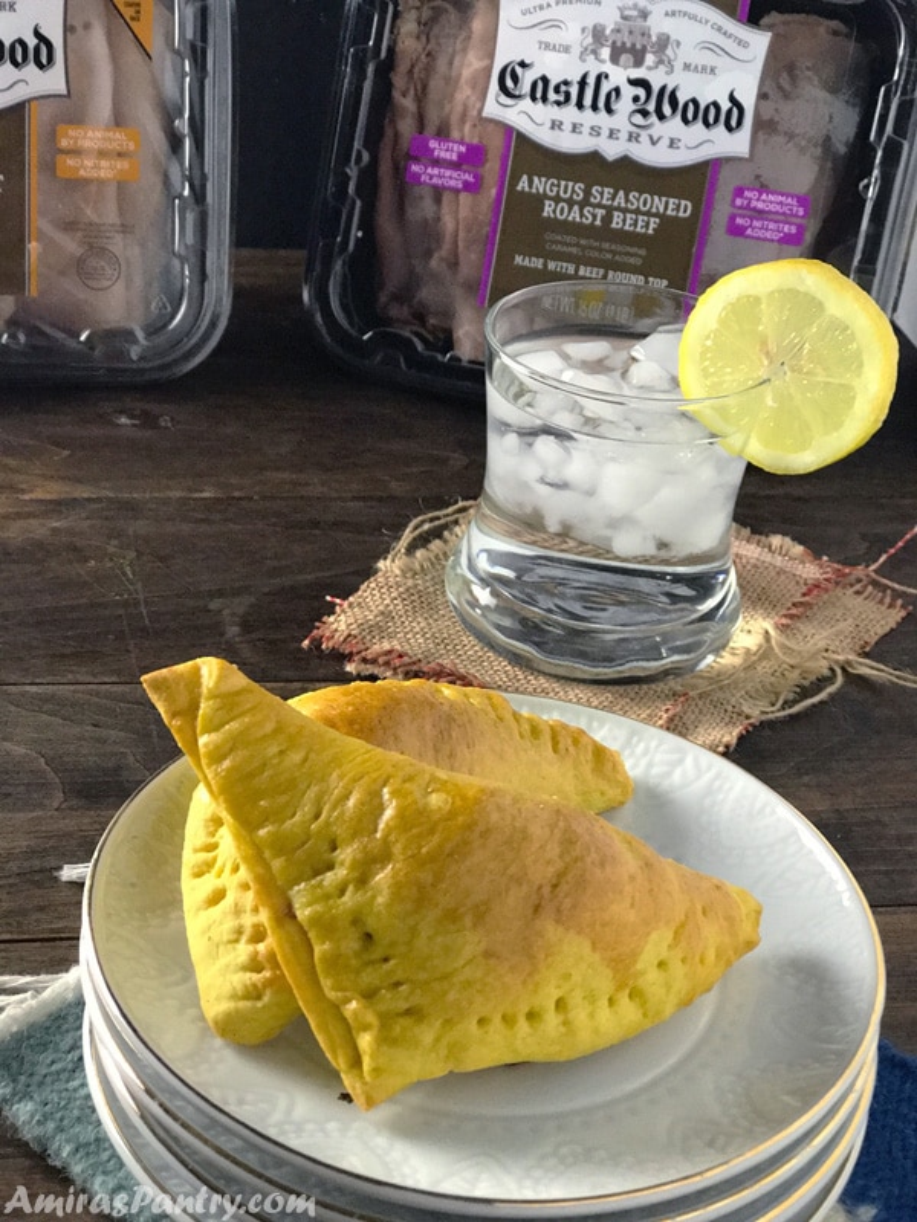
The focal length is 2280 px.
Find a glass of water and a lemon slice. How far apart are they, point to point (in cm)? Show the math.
Glass of water: at (596, 492), depth: about 59.2 cm
Lemon slice: at (790, 364), depth: about 58.5 cm
Gap in the image plane: about 5.9 cm
Depth gap = 59.2 - 58.5 = 0.7 cm
Distance = sqrt(gap in the image plane^2 + depth gap^2) = sqrt(5.9^2 + 0.7^2) = 5.9 cm
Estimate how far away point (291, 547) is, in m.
0.652
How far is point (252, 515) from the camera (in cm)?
66.7
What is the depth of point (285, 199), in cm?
84.1
